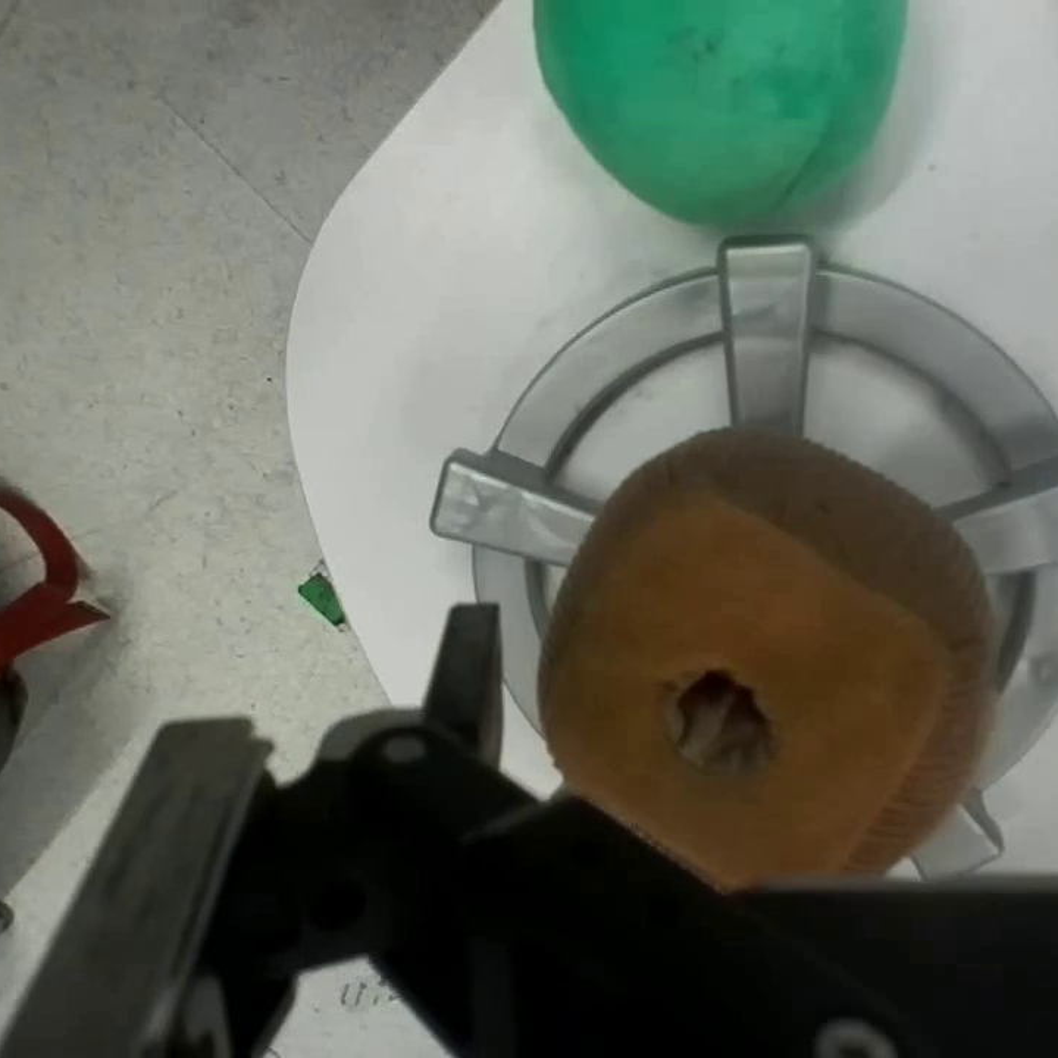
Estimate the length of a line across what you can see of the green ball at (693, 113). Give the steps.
True size ≈ 5.2 cm
Edge pixels: (565, 113), (883, 113)
Size in pixels = 883 - 565 = 318 px
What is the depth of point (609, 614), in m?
0.171
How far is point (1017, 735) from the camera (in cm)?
22.8
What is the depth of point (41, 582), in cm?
78.1
